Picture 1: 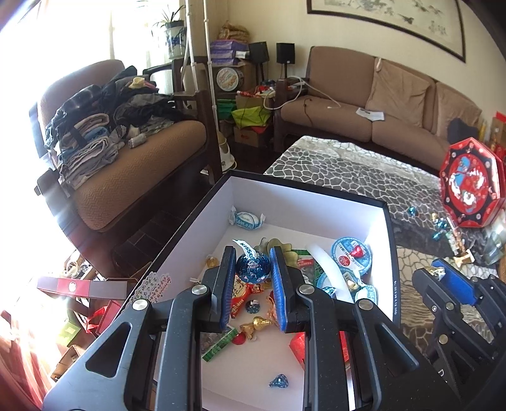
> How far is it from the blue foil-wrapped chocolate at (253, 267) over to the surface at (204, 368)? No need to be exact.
0.22 m.
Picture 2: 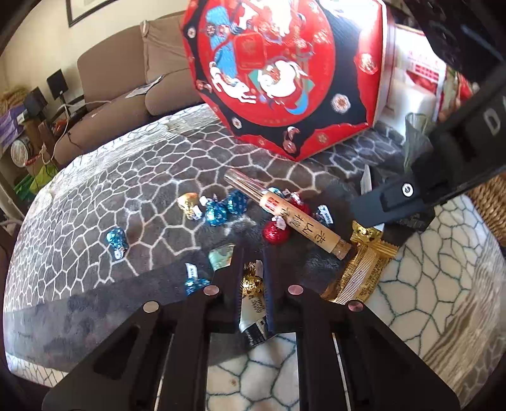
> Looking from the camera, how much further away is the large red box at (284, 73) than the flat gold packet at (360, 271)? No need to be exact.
0.04 m.
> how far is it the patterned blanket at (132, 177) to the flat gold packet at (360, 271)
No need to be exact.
0.30 m.
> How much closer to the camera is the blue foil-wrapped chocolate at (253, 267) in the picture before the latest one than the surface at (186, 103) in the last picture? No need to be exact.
0.67 m.
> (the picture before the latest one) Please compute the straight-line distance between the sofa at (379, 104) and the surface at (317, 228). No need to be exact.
1.43 m.
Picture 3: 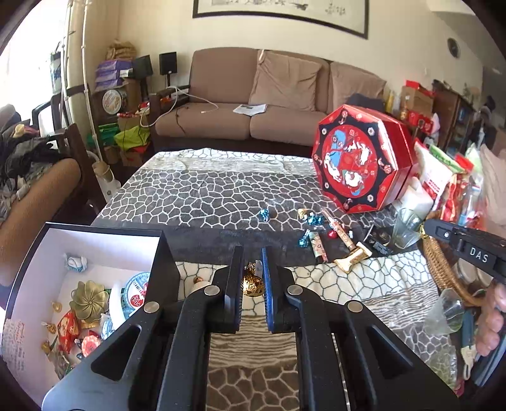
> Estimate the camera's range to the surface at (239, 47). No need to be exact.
1.25 m.
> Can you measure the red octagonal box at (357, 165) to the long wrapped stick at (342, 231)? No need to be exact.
0.16 m.
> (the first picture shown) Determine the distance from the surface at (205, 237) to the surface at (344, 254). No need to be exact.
0.23 m.
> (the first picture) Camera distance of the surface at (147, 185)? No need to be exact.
0.67 m.
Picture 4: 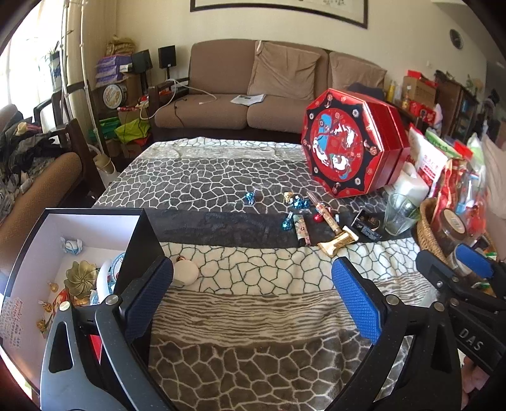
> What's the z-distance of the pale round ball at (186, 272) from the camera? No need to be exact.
0.29 m.
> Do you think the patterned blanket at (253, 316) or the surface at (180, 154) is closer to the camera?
The patterned blanket at (253, 316).
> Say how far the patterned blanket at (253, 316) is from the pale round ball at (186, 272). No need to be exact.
0.13 m.
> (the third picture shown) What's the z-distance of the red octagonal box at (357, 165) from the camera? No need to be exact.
0.40 m.
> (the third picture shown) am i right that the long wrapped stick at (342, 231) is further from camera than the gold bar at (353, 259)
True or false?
True.
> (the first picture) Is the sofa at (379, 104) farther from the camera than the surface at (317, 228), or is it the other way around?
The sofa at (379, 104).
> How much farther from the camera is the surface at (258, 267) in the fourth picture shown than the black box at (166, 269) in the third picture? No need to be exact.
0.08 m.
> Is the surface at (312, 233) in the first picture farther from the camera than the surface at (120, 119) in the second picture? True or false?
False.
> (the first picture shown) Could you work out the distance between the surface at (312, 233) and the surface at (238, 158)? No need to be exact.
1.20 m.
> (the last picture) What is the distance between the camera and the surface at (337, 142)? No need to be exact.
0.41 m.
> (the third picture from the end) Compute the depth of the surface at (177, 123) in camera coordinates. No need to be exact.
0.35 m.
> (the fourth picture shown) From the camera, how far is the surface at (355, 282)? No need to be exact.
0.08 m.
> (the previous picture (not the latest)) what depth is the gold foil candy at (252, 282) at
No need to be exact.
0.11 m.
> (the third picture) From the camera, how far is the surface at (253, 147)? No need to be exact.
1.15 m.
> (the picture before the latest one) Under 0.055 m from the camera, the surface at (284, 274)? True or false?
False.
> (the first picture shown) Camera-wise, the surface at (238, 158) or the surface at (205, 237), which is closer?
The surface at (205, 237).
